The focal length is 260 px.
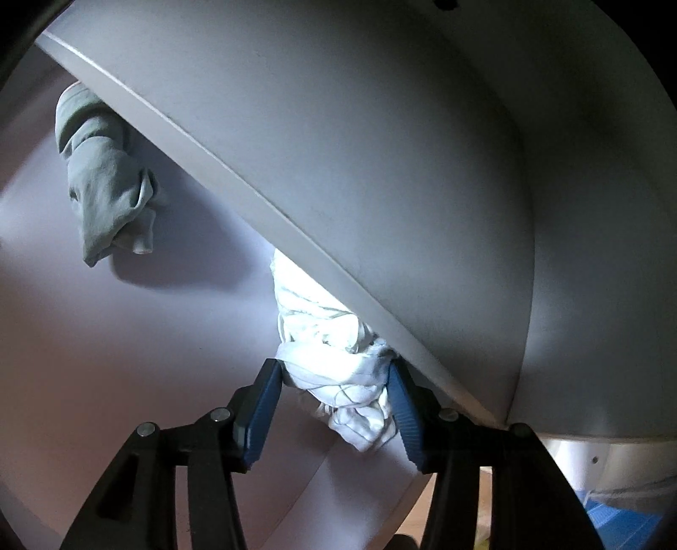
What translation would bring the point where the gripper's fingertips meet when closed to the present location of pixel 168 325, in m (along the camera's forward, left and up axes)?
(0.002, 0.098, 0.018)

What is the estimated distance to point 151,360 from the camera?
0.124m

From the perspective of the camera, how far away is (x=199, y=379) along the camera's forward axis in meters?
0.139

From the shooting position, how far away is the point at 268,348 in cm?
16.9

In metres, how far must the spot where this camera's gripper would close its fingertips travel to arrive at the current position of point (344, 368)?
0.023

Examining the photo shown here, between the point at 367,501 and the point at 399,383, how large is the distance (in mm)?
113

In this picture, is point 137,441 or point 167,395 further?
point 167,395

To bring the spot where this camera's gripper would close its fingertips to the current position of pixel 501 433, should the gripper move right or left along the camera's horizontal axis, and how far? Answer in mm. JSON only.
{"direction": "right", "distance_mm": 56}

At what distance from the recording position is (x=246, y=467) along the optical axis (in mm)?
66

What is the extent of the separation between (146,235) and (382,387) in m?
0.147

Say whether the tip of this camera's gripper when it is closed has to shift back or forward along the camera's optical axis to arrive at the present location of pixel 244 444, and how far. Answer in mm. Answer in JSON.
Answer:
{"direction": "back", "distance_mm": 60}

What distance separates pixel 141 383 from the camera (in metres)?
0.119

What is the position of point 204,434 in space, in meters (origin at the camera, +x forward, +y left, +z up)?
(0.066, 0.040, -0.044)

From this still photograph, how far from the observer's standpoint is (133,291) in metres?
0.121

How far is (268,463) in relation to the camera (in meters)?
0.162

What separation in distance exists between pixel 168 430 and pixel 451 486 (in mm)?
89

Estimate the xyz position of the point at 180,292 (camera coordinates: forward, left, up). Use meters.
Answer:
(0.137, 0.091, 0.001)

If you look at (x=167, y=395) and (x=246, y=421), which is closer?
(x=246, y=421)

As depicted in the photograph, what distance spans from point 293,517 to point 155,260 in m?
0.228

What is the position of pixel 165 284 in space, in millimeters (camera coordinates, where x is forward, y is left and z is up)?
(132, 99, 6)

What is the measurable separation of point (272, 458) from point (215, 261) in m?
0.147

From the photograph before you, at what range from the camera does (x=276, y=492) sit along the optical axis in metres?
0.161

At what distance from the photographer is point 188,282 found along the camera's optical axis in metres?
0.140

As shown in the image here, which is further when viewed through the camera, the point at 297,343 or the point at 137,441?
the point at 297,343

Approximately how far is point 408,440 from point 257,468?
0.136 metres
